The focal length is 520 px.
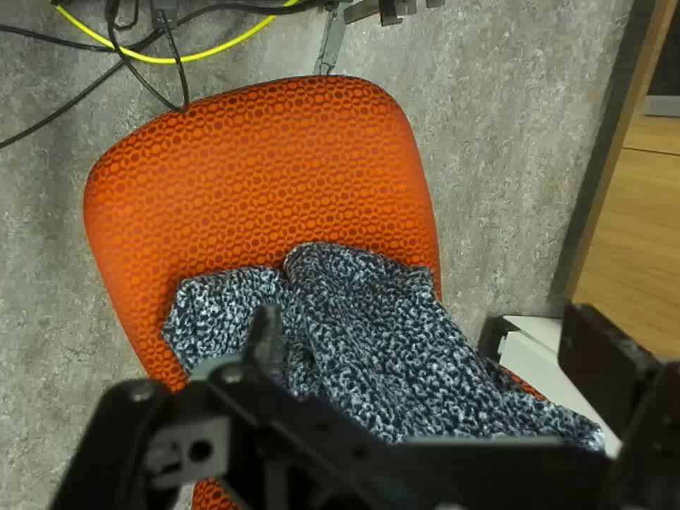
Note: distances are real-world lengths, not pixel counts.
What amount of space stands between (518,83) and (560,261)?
1.789ft

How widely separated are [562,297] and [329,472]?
65.35 inches

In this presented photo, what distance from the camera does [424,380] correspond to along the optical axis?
1.860ft

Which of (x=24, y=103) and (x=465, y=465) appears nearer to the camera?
(x=465, y=465)

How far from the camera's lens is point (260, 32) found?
113.9 cm

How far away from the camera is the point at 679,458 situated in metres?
0.085

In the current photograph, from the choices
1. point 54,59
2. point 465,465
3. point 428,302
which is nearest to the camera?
point 465,465

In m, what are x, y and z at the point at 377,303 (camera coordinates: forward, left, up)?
(0.684, -0.049, -0.064)

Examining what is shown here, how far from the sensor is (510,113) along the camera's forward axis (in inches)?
53.34

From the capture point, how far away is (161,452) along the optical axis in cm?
10.0

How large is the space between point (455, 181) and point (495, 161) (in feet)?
0.399

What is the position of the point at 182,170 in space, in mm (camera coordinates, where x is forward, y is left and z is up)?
(728, 224, 120)

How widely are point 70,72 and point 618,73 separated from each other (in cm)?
136.3

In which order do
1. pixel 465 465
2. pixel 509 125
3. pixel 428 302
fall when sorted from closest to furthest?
pixel 465 465 < pixel 428 302 < pixel 509 125

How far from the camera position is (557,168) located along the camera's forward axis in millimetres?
1458

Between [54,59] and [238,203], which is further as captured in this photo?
[54,59]

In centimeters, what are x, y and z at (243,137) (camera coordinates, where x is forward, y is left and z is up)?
(74.1, 13.9, 16.9)

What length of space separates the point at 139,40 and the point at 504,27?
84.7 centimetres

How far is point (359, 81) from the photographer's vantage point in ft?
2.560

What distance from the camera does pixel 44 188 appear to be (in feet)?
3.744

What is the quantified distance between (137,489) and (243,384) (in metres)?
0.032

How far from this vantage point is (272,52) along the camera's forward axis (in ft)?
3.802

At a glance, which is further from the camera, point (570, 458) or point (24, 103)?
point (24, 103)
